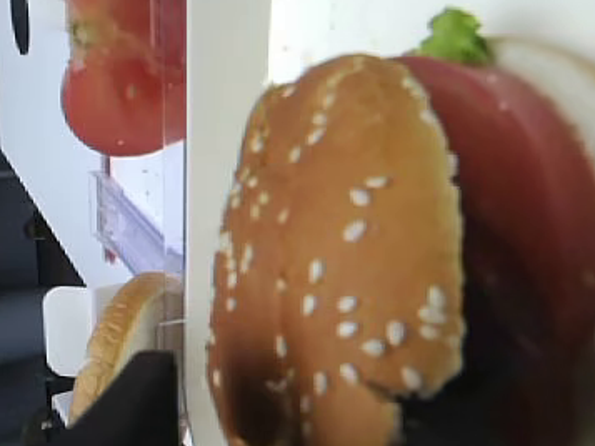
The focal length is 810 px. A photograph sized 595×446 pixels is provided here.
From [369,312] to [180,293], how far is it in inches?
8.02

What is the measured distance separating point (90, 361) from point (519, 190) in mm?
173

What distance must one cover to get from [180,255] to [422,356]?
19.4cm

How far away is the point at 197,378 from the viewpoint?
11.12 inches

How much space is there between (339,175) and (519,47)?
6.2 centimetres

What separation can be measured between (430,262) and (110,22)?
0.193 meters

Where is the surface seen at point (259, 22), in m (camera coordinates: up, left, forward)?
(0.061, 0.012, 0.244)

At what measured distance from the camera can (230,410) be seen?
0.321 feet

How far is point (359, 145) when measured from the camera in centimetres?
9.7

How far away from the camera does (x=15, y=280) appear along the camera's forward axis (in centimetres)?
361.7

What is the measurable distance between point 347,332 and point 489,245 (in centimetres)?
4.9

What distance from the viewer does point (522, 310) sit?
0.399ft

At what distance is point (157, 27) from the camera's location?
9.78 inches

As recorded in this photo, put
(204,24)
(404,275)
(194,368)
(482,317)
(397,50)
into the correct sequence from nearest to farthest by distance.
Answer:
(404,275)
(482,317)
(397,50)
(204,24)
(194,368)

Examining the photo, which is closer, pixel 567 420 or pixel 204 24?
pixel 567 420

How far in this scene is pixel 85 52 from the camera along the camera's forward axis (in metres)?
0.256

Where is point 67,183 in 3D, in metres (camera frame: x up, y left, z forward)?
(0.026, 0.150, 0.527)

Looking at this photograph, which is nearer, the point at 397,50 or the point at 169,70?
the point at 397,50

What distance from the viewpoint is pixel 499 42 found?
14.5cm

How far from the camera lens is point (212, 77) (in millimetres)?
247

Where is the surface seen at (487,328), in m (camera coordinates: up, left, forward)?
(-0.015, -0.027, 0.119)

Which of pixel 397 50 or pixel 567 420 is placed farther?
pixel 397 50

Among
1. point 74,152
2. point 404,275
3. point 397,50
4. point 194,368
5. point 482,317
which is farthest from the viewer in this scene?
point 74,152
